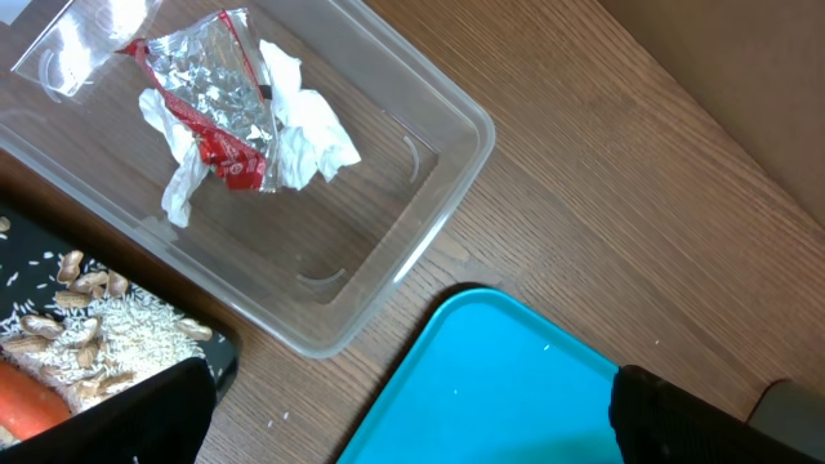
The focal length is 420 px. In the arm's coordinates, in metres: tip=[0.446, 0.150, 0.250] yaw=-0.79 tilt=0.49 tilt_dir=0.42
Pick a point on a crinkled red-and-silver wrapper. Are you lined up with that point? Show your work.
Crinkled red-and-silver wrapper: at (201, 63)
Spot straight below the gripper: (355, 273)
Error right in the picture ≈ -0.104 m
Error up in the picture ≈ 0.144 m
Picture right, in the arm's axes = (cos(yaw), sin(yaw)) = (cos(-0.79), sin(-0.79)) = (0.704, -0.710)
Picture up, in the arm's axes = (-sin(yaw), cos(yaw)) = (0.710, 0.704)
Move = error right × picture right + error up × picture up = -0.104 × (0.704, -0.710) + 0.144 × (0.710, 0.704) = (0.029, 0.175) m
New position = tip + move = (0.446, 0.150) + (0.029, 0.175) = (0.475, 0.325) m
Length of the move = √(0.029² + 0.175²) = 0.177 m
Lined up (within 0.02 m)? 0.177 ≥ 0.02, so no
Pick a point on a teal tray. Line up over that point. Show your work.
Teal tray: at (494, 397)
Spot straight below the gripper: (355, 273)
Error right in the picture ≈ 0.120 m
Error up in the picture ≈ -0.109 m
Picture right, in the arm's axes = (cos(yaw), sin(yaw)) = (cos(-0.79), sin(-0.79)) = (0.704, -0.710)
Picture up, in the arm's axes = (-sin(yaw), cos(yaw)) = (0.710, 0.704)
Move = error right × picture right + error up × picture up = 0.120 × (0.704, -0.710) + (-0.109) × (0.710, 0.704) = (0.007, -0.162) m
New position = tip + move = (0.446, 0.150) + (0.007, -0.162) = (0.453, -0.012) m
Length of the move = √(0.007² + (-0.162)²) = 0.162 m
Lined up before the move (within 0.02 m)? 0.162 ≥ 0.02, so no
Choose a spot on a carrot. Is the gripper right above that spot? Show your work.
Carrot: at (32, 406)
Spot straight below the gripper: (355, 273)
Error right in the picture ≈ -0.221 m
Error up in the picture ≈ -0.087 m
Picture right, in the arm's axes = (cos(yaw), sin(yaw)) = (cos(-0.79), sin(-0.79)) = (0.704, -0.710)
Picture up, in the arm's axes = (-sin(yaw), cos(yaw)) = (0.710, 0.704)
Move = error right × picture right + error up × picture up = -0.221 × (0.704, -0.710) + (-0.087) × (0.710, 0.704) = (-0.217, 0.096) m
New position = tip + move = (0.446, 0.150) + (-0.217, 0.096) = (0.229, 0.246) m
Length of the move = √((-0.217)² + 0.096²) = 0.237 m
Lined up (within 0.02 m)? 0.237 ≥ 0.02, so no
